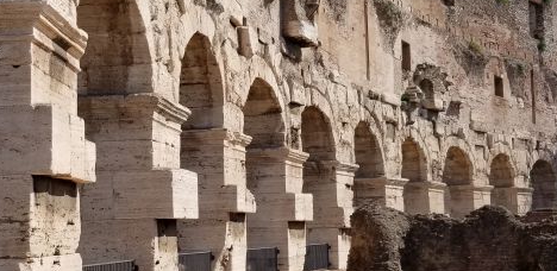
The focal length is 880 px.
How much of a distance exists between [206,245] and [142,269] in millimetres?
3133

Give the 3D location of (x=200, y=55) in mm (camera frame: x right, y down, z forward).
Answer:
(-1088, -1118, 12371)

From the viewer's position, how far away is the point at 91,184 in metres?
9.61

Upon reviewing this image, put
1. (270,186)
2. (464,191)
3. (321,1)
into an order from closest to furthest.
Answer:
(270,186) → (321,1) → (464,191)

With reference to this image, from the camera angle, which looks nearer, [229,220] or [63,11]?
[63,11]

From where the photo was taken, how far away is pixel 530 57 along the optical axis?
95.7 ft

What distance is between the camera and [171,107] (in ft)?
32.2

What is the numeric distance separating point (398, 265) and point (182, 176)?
2.59m

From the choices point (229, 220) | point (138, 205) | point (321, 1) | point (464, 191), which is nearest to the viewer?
point (138, 205)

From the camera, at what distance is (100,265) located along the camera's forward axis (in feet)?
28.4

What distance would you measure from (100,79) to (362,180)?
1146cm

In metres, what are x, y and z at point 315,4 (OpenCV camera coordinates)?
(0.71, -2.50, 16.91)

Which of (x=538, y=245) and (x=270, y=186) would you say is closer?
(x=538, y=245)

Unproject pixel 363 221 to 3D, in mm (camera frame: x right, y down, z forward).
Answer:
(982, 997, 10146)

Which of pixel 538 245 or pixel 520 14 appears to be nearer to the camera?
pixel 538 245

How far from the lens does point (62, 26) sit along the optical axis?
6.82m

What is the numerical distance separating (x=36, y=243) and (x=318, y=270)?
37.0 feet

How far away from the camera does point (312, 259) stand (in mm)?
17194

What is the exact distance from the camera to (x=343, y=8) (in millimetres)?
19520

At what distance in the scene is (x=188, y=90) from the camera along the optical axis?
12601 mm

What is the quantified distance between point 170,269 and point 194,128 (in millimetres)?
2878

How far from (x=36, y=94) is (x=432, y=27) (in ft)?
62.8

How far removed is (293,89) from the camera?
51.9 ft
